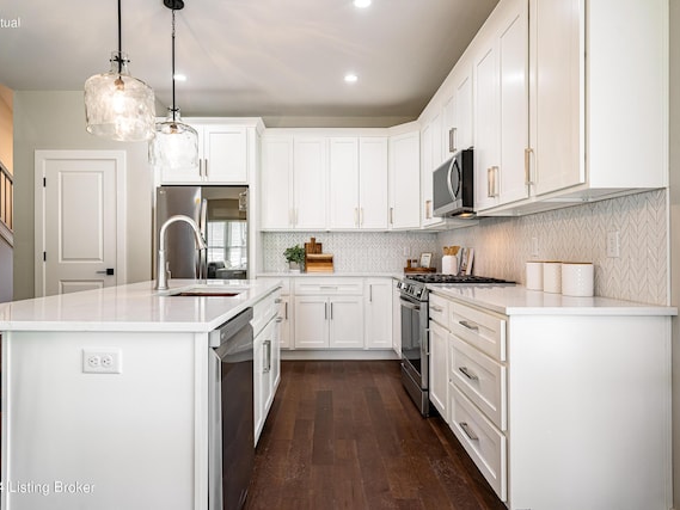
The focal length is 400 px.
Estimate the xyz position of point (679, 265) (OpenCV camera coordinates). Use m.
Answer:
(1.30, 0.04, 1.54)

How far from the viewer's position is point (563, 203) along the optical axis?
209cm

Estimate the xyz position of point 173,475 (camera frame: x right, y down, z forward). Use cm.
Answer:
(-54, 72, 132)

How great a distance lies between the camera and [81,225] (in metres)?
4.29

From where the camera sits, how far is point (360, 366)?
4.07 metres

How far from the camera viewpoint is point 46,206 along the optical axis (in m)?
4.26

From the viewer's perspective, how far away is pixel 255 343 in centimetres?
215

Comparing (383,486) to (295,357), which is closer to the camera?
(383,486)

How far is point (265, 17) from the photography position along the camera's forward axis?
9.12ft

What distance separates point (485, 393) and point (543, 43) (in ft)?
5.24

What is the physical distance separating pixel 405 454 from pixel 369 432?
32cm

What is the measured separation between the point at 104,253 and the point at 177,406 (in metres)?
3.59

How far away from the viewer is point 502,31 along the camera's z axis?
219 centimetres

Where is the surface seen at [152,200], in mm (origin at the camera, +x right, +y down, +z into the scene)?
(-1961, -575, 4245)

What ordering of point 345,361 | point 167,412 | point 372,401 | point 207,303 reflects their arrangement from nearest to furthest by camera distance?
point 167,412 → point 207,303 → point 372,401 → point 345,361

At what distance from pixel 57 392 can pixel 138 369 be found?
0.27 m

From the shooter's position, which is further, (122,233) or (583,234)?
(122,233)

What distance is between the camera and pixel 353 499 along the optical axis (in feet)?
6.05

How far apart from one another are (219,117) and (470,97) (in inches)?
113

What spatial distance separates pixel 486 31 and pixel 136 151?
3.54 meters

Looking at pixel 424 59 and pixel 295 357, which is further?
pixel 295 357

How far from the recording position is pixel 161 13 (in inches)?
109

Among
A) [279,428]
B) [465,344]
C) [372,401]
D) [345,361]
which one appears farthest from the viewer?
[345,361]
